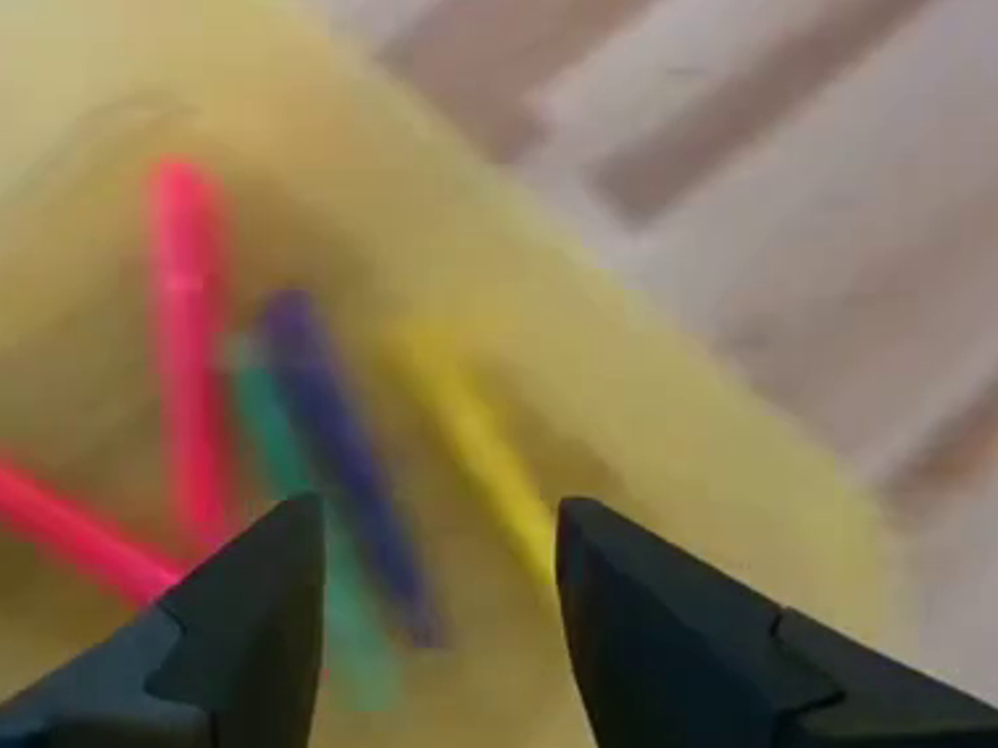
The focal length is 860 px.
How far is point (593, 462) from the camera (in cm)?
20.7
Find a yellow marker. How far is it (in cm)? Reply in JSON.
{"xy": [462, 412], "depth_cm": 19.9}
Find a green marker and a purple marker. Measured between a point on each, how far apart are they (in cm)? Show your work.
Green marker: pixel (362, 659), depth ≈ 19.7 cm
Purple marker: pixel (293, 330), depth ≈ 19.5 cm
Offset in the image plane ≈ 7.7 cm
Depth offset = 19.7 - 19.5 = 0.2 cm
Total distance = √(offset in the image plane² + depth offset²) = √(7.7² + 0.2²) = 7.7 cm
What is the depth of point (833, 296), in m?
0.219
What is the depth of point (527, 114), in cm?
20.7
